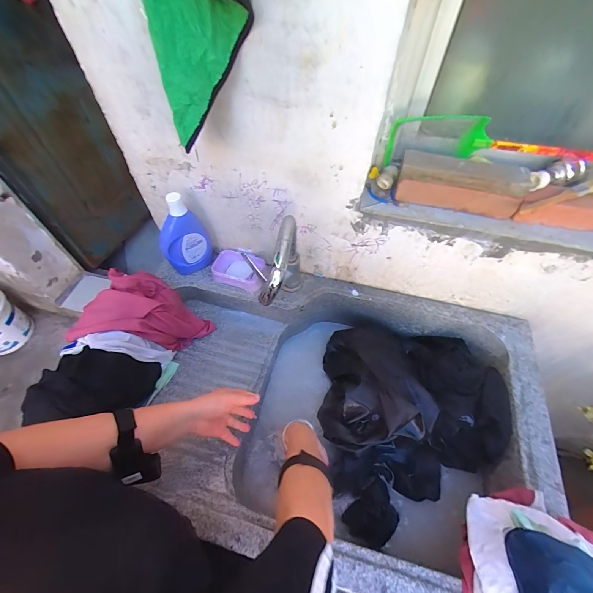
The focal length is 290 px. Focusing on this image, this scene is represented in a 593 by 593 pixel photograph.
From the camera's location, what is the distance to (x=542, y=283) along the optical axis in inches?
23.07

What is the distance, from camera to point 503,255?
1.821ft

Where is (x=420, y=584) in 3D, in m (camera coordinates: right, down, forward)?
(0.180, 0.418, 0.426)

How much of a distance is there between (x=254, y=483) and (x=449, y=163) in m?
0.704

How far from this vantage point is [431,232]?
1.818 ft

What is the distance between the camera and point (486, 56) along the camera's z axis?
1.501 feet

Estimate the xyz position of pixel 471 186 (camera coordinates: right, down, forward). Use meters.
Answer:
(0.284, -0.179, 0.476)

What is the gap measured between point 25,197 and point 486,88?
1.676 m

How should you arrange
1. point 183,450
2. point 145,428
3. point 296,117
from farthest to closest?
point 183,450, point 296,117, point 145,428

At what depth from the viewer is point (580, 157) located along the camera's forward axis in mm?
483

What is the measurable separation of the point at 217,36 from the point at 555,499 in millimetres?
844

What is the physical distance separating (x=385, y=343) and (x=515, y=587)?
0.412 meters

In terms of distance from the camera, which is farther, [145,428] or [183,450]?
[183,450]

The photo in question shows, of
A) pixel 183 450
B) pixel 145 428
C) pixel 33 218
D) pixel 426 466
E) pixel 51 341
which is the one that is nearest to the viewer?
pixel 145 428

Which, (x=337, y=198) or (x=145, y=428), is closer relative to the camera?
(x=145, y=428)

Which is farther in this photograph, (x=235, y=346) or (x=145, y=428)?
(x=235, y=346)

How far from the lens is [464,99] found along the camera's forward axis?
50.6 cm

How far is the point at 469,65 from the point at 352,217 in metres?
0.292

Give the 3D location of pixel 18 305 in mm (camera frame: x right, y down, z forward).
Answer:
(-1478, 49, 1563)

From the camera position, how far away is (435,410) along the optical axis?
599 mm

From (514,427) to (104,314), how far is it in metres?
0.818

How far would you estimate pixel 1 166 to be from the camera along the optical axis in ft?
3.750

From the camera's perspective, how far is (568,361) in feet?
2.562
